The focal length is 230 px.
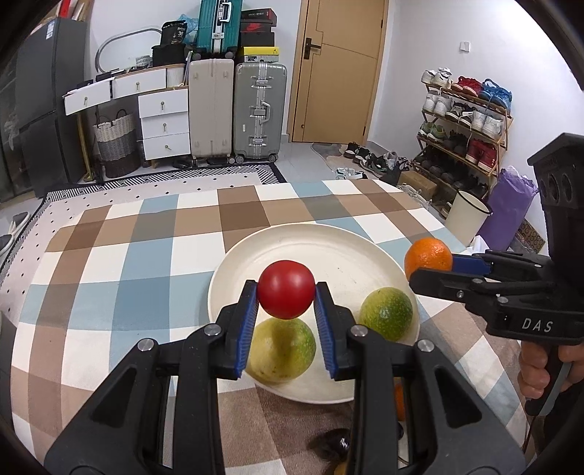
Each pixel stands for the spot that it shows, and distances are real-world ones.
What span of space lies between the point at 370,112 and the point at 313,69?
3.123ft

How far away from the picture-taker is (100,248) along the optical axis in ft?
0.799

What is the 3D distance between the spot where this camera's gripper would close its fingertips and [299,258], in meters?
0.142

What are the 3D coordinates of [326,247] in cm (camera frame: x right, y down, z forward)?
(5.2, 2.3, 28.2)

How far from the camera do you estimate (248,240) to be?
10.07 inches

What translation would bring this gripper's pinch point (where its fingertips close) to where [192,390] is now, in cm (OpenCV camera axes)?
(-2.6, 0.9, -8.4)

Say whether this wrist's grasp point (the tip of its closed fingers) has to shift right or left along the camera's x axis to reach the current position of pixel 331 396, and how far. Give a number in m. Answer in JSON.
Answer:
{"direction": "right", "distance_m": 0.036}

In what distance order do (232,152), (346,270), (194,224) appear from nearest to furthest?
1. (346,270)
2. (194,224)
3. (232,152)

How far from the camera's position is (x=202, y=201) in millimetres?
360

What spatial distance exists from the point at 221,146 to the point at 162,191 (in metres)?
0.681

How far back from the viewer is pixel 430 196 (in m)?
1.395

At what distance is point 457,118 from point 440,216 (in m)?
0.727

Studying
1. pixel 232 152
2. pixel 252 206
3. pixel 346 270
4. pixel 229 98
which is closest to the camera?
pixel 346 270

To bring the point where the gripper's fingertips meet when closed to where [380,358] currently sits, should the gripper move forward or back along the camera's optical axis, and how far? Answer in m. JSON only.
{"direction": "back", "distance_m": 0.071}

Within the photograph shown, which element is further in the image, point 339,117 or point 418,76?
point 339,117

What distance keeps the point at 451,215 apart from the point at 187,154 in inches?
79.07

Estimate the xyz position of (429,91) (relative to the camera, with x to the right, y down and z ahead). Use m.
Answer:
(1.154, -1.109, 1.273)

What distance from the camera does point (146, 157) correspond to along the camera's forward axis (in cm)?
148.0

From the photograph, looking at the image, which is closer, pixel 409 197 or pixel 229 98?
pixel 409 197

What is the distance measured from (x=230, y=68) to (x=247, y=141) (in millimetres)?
658

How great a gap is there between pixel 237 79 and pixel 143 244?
67.90 inches

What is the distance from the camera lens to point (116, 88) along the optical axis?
1.014 meters

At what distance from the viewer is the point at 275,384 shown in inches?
5.64

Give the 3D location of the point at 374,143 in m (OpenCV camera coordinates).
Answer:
(1.178, -1.148, 2.662)

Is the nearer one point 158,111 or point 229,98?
point 158,111

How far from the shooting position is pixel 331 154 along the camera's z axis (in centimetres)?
226.8

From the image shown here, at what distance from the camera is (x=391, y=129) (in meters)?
2.283
